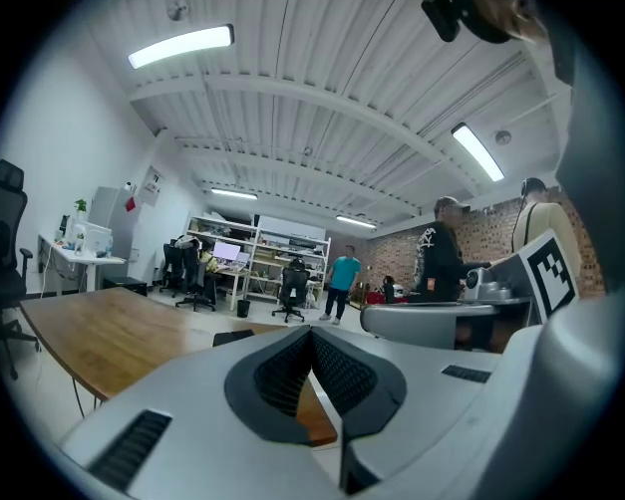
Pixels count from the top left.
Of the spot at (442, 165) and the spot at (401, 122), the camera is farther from the spot at (442, 165).
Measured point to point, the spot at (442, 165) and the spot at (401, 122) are 93 cm apart.
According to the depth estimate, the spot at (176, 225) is 260 cm from the camera.
